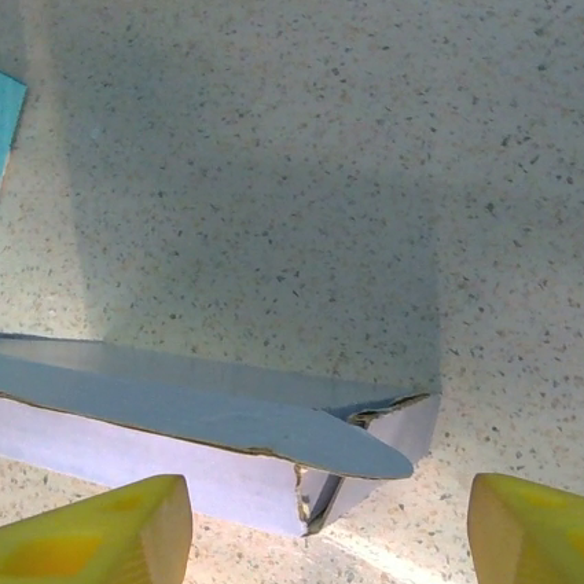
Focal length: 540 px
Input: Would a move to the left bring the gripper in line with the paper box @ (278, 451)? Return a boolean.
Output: true
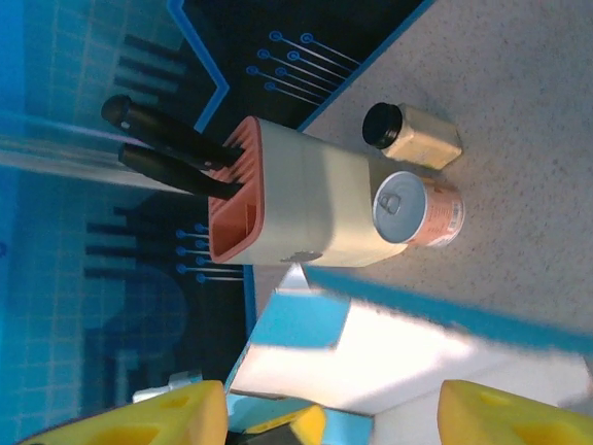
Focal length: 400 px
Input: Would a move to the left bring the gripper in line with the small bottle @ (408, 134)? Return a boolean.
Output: false
